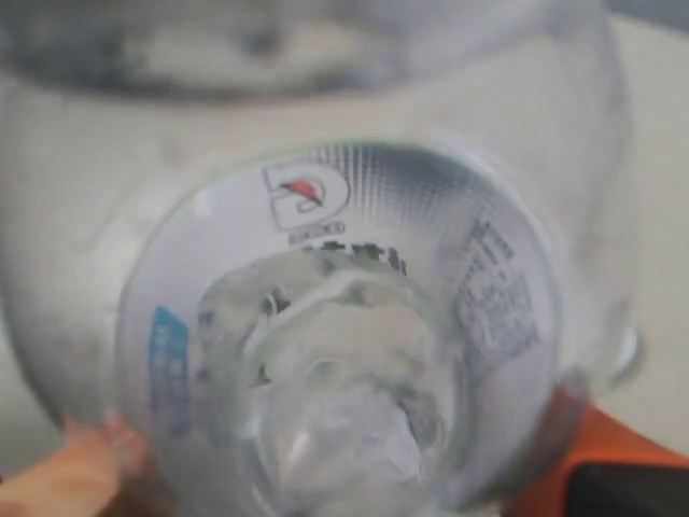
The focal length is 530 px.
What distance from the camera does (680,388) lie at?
364mm

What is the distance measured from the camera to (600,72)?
530mm

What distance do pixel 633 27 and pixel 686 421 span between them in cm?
42.0

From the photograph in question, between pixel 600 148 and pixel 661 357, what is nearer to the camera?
pixel 661 357

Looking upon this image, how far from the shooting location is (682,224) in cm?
43.4

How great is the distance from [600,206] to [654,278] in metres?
0.07

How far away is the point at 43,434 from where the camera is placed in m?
0.39

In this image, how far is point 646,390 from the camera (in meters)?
0.36

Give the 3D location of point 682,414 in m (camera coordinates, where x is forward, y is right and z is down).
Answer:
(0.355, 0.225, 0.117)

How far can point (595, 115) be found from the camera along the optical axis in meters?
0.50

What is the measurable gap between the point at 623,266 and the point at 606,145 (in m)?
0.12

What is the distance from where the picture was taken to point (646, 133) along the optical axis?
0.49 meters

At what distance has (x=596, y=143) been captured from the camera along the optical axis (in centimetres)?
48.1

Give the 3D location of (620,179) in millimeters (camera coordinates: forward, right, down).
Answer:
(464, 240, -50)

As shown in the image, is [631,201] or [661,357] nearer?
[661,357]

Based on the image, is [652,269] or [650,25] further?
[650,25]

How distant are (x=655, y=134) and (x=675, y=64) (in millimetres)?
106

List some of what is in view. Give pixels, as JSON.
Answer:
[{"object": "bottle", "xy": [345, 323]}]
